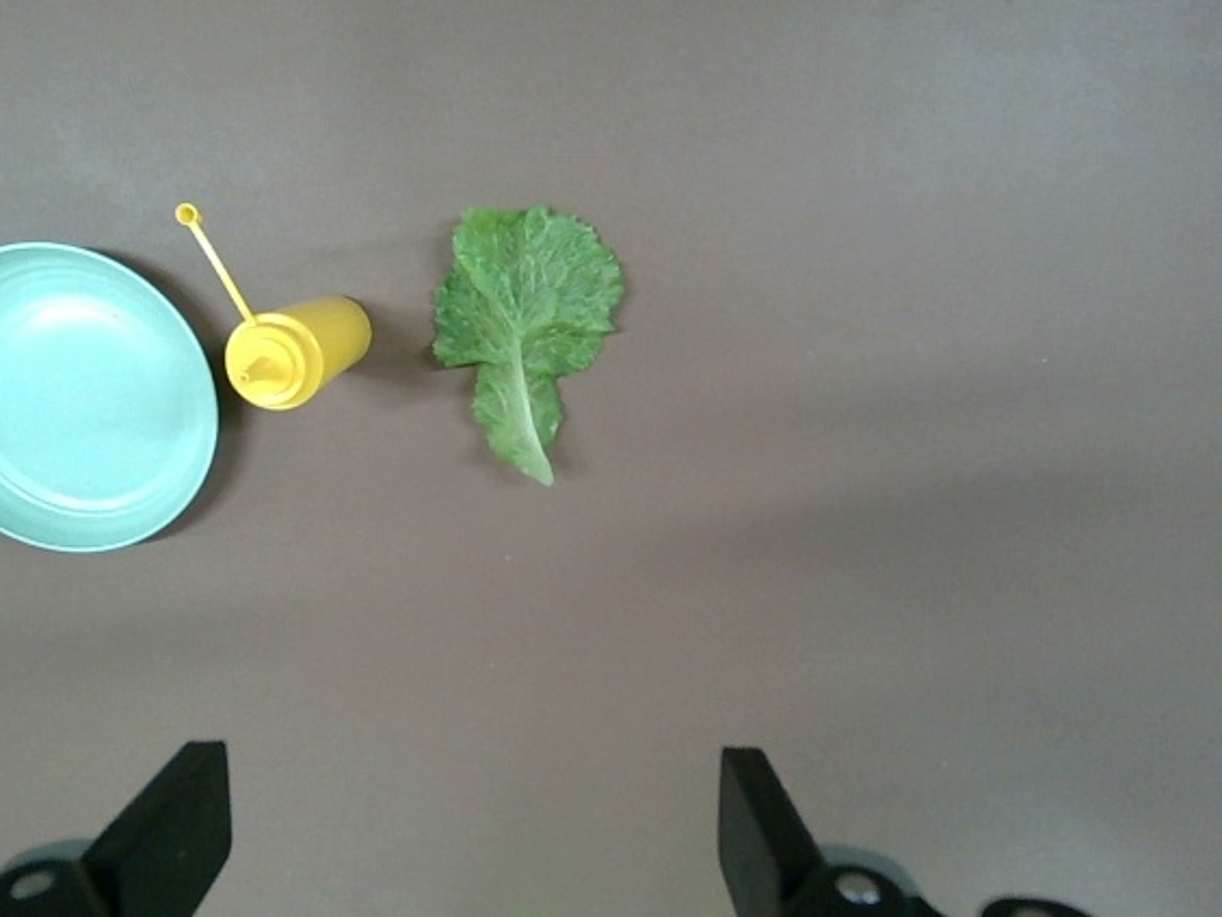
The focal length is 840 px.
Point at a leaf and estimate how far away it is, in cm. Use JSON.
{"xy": [528, 295], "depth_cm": 52.1}
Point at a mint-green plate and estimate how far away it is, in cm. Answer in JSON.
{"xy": [59, 392], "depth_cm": 54.4}
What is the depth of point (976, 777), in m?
0.629
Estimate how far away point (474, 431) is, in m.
0.560
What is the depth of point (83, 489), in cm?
55.8
